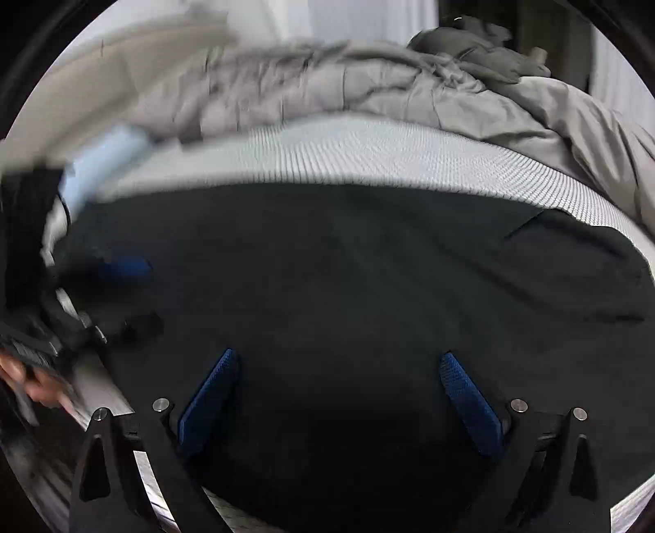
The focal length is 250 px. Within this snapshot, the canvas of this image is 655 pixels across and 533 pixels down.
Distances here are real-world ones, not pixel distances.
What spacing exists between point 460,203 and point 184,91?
0.883 meters

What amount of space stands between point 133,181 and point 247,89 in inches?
15.66

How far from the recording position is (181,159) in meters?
0.458

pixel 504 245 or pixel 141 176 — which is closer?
pixel 504 245

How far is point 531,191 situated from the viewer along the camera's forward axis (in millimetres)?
254

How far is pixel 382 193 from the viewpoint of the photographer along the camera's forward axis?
228 mm

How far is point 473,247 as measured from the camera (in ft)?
0.563

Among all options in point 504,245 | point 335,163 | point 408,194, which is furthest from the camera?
point 335,163

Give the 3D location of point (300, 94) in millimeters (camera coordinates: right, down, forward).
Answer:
(-82, -459, 495)

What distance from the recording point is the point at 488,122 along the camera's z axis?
368 millimetres

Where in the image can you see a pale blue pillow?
(102, 160)

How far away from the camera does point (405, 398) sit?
0.340 ft

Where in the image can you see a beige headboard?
(122, 66)

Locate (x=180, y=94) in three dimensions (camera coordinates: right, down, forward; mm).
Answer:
(-506, -608, 534)

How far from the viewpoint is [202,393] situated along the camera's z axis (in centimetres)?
7.4

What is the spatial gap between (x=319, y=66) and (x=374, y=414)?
0.735 metres

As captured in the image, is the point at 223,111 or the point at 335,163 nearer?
the point at 335,163

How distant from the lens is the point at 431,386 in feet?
0.349

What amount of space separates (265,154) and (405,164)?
0.777 ft
